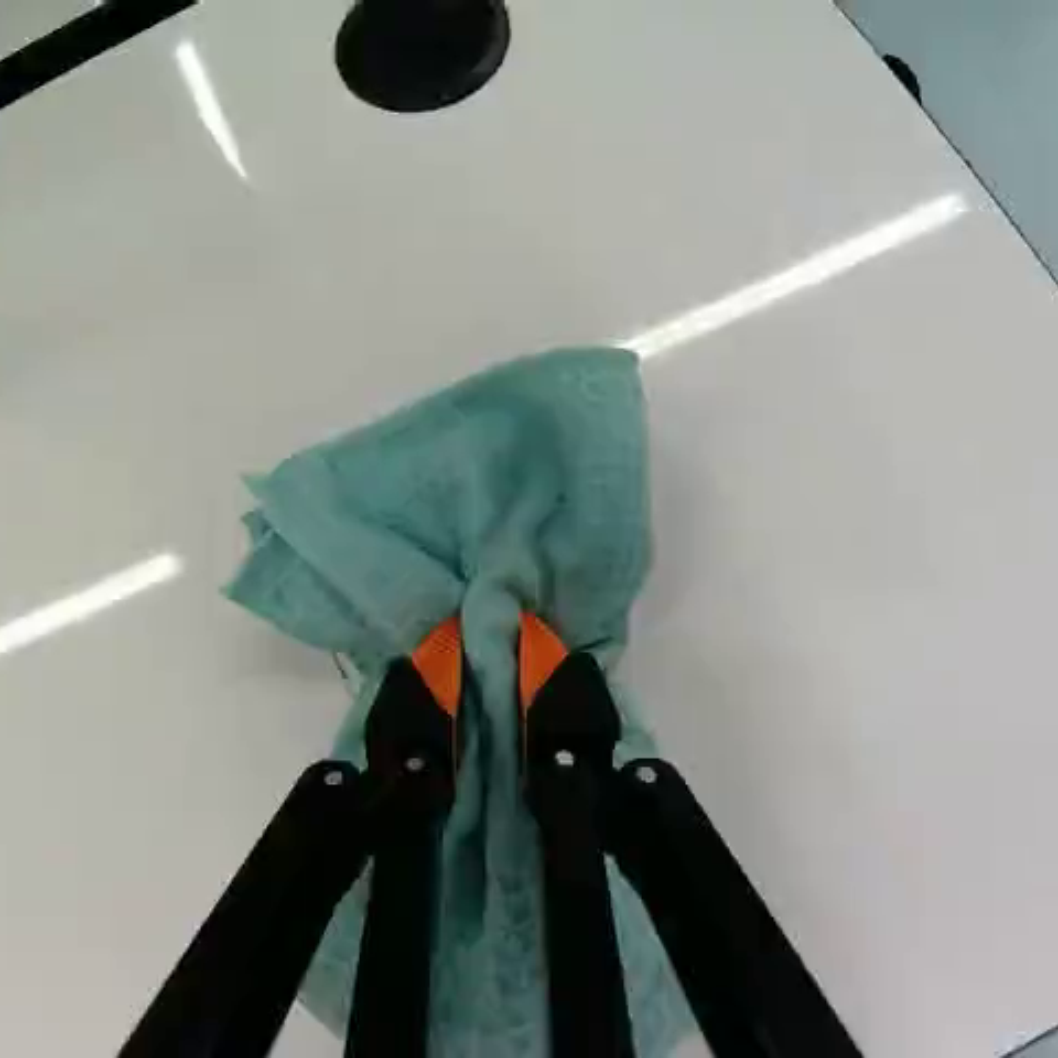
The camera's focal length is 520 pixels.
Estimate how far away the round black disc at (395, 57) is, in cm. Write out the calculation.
True size ≈ 8.6 cm
Endpoints: (336, 57), (503, 57)
Apparent size = 503 − 336 = 167 px
Distance = focal length × true size ÷ apparent size = 520 × 8.6 ÷ 167 = 26.8 cm
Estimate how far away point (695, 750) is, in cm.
20.0
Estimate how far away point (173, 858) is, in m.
0.21
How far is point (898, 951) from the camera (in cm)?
18.3
